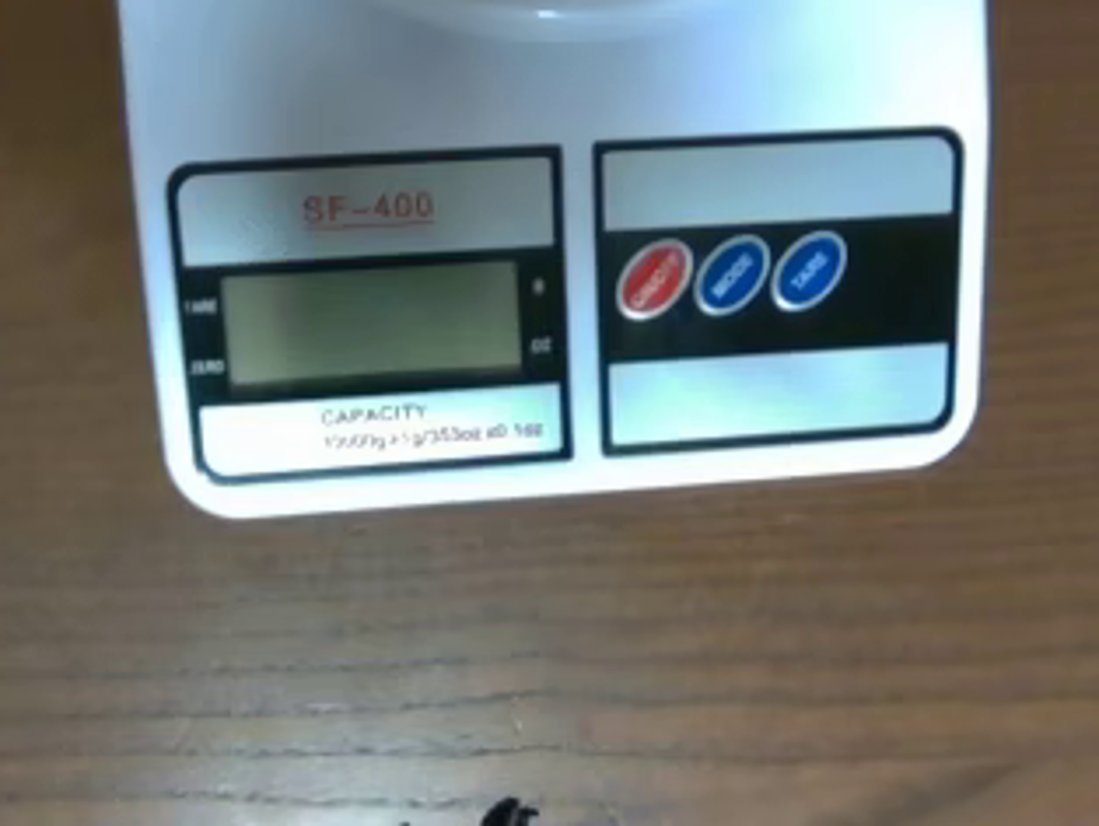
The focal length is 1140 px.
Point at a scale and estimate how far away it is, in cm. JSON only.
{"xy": [568, 236], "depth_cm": 20.2}
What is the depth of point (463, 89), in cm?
19.5
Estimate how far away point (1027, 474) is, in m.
0.233
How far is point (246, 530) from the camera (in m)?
0.220
